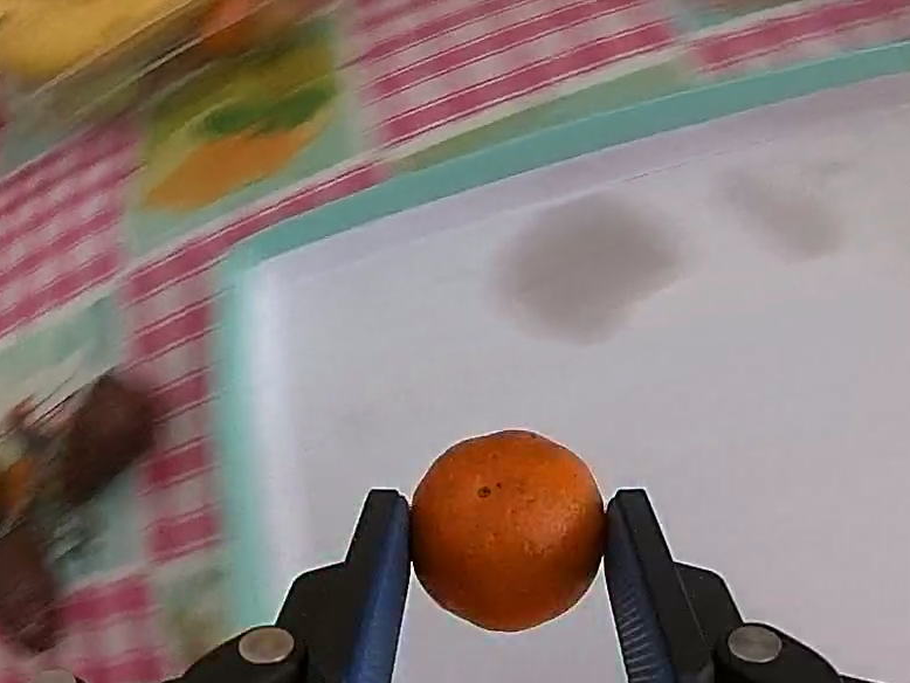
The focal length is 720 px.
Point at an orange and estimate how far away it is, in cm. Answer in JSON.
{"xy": [507, 530], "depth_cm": 11.3}
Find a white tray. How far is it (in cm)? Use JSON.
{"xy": [738, 340], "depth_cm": 20.4}
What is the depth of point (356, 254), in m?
0.242
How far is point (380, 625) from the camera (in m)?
0.088
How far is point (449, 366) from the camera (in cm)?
22.3
